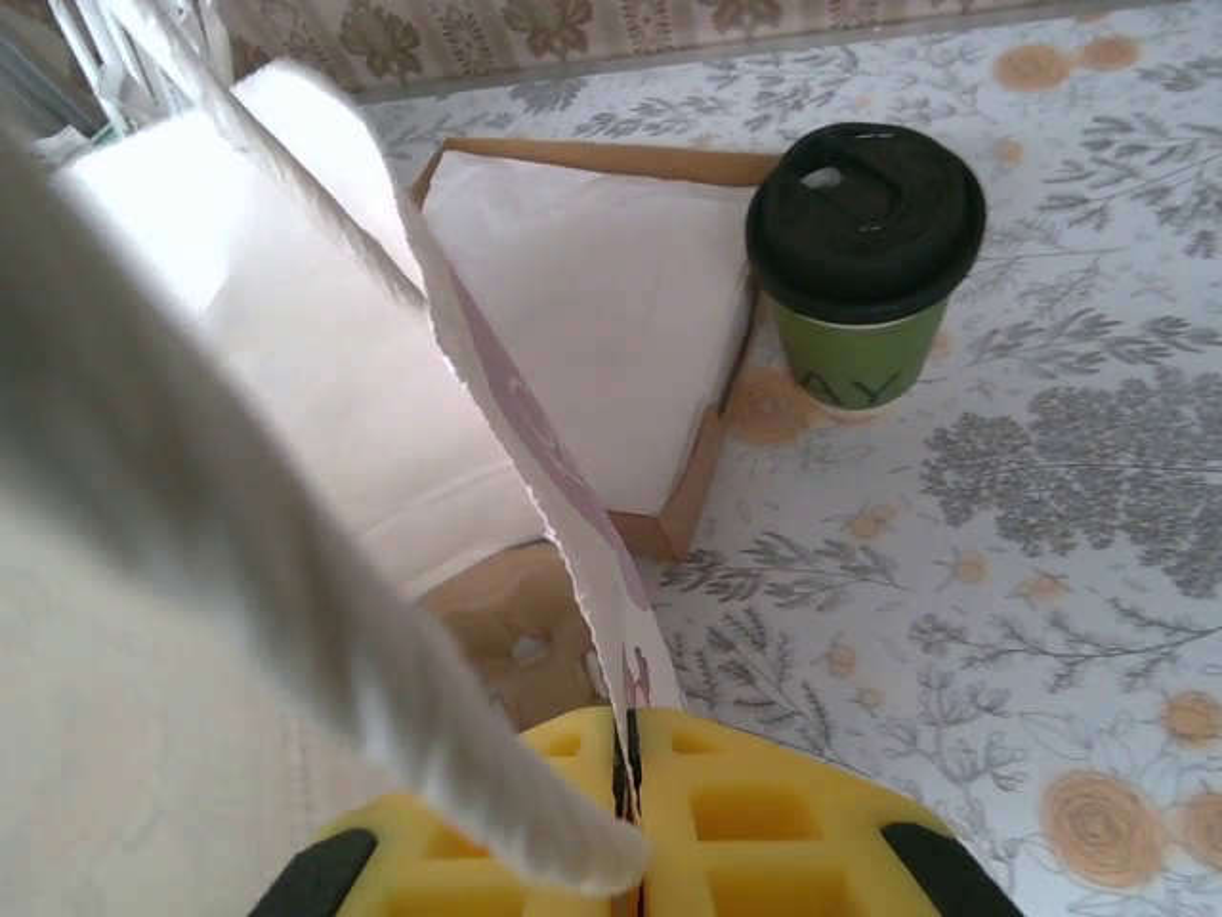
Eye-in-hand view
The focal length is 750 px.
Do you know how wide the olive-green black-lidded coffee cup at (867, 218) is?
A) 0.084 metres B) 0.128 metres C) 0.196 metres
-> A) 0.084 metres
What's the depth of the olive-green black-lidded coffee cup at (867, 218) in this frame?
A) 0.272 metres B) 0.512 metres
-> A) 0.272 metres
